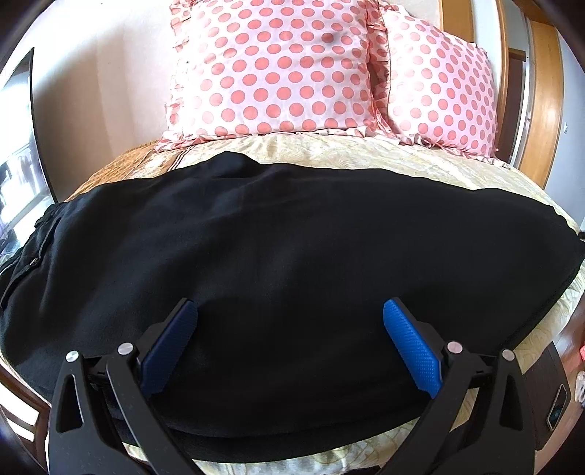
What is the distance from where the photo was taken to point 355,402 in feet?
0.268

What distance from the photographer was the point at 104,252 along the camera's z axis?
5.13 inches

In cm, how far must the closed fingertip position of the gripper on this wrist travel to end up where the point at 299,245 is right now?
3.4

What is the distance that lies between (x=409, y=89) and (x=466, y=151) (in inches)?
8.79

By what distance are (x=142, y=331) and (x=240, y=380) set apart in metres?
0.057

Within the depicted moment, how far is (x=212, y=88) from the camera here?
0.349m

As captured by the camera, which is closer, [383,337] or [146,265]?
[383,337]

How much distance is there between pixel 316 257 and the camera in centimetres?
13.9

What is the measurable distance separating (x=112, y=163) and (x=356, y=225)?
53.4cm

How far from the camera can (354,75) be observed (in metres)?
0.373

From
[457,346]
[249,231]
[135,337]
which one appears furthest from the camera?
[249,231]

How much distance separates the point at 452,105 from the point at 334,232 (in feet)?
1.678

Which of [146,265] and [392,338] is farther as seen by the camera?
[146,265]

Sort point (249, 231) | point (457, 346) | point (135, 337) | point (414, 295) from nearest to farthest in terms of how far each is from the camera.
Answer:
point (457, 346) → point (135, 337) → point (414, 295) → point (249, 231)

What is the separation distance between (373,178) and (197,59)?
442 mm

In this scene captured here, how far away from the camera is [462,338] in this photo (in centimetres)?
9.6

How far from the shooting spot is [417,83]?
36.4 centimetres

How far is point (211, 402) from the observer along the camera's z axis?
78 millimetres

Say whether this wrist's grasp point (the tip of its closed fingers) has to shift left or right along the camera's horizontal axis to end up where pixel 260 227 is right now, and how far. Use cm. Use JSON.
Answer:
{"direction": "left", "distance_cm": 2.2}

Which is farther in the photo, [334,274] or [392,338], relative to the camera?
[334,274]

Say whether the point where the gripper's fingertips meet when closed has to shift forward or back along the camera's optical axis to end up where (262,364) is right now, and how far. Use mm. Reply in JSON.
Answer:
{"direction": "back", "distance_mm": 37}

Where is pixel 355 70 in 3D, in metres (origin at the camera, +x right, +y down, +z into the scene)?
(0.137, -0.363, 0.369)

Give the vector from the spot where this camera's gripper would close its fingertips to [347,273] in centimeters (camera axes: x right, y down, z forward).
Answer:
(3.3, -1.4, 0.1)

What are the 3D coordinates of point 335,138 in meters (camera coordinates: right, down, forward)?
(0.083, -0.191, 0.390)

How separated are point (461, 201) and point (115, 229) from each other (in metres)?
0.345

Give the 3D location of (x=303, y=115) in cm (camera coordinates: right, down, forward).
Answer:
(2.2, -24.2, 39.1)

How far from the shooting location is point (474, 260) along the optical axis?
0.136m
